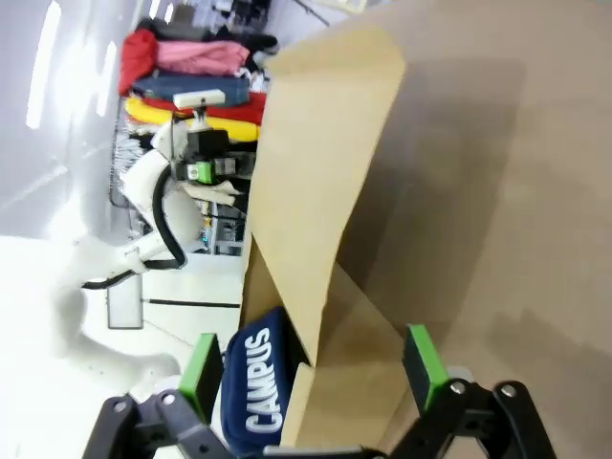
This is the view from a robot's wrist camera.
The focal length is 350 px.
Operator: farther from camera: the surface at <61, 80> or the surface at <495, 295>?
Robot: surface at <61, 80>
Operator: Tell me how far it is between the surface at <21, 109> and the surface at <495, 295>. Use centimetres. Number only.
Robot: 318.0
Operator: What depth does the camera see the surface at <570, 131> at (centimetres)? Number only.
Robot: 13.2
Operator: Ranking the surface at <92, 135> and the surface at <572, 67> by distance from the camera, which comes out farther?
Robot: surface at <92, 135>
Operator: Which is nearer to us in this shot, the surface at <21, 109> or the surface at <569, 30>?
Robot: surface at <569, 30>
